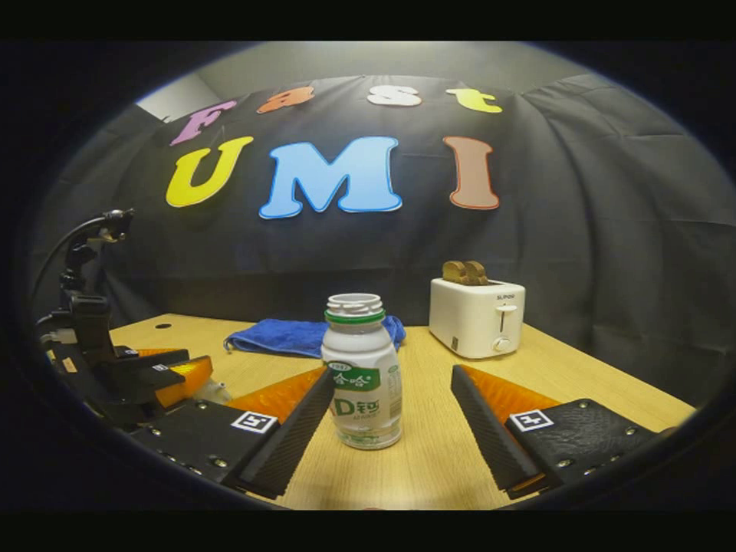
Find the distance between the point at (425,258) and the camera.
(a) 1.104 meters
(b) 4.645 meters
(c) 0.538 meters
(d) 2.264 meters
c
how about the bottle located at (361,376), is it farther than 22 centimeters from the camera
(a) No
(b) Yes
a
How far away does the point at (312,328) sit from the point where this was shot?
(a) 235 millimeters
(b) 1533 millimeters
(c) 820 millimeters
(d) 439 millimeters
d
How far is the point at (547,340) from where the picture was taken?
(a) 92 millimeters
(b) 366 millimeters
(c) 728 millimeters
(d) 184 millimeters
b
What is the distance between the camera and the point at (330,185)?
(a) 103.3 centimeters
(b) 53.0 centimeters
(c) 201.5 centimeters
b
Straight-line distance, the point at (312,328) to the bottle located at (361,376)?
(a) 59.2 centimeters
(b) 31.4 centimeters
b
